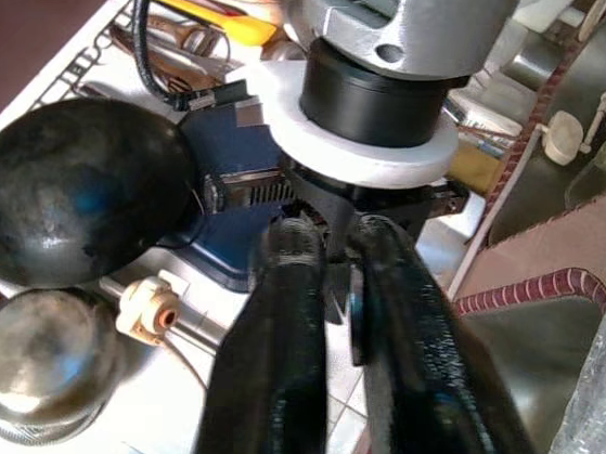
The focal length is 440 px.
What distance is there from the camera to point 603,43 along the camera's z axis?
0.612 m

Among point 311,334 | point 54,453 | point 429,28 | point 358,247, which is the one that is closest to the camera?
point 311,334

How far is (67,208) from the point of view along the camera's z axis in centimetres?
49.1

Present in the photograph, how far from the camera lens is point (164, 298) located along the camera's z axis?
456 mm

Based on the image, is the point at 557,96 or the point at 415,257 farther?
the point at 557,96

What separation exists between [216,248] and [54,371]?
0.241 meters

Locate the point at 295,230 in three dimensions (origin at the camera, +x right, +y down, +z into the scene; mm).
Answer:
(-1, 1, 88)

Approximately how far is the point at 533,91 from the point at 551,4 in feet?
0.424

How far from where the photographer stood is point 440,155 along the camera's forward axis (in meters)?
0.134

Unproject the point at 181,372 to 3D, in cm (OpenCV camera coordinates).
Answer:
(-16.9, 20.2, 61.4)

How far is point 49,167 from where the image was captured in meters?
0.495

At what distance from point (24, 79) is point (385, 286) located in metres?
0.807

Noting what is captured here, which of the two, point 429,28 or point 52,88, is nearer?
point 429,28

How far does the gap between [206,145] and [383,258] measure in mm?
594

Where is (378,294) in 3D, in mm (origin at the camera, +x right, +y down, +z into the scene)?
(13, 11, 72)

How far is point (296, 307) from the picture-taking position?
0.067 metres

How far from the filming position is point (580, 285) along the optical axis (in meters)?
0.295

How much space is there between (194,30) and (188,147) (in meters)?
0.242

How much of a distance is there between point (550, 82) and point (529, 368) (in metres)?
0.452

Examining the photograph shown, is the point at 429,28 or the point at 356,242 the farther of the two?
the point at 429,28

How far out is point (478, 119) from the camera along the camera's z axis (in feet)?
2.191

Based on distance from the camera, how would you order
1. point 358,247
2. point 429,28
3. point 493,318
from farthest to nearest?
point 493,318 → point 429,28 → point 358,247

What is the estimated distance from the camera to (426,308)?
6.7 cm
